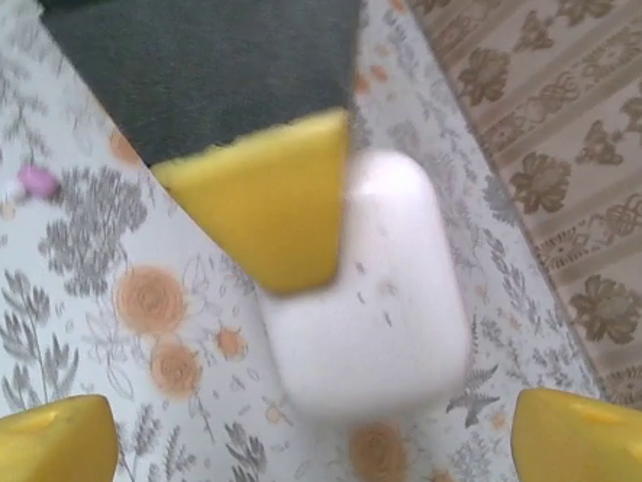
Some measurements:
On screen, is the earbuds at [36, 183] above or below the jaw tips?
Above.

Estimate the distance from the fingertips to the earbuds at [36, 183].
27.3 cm.

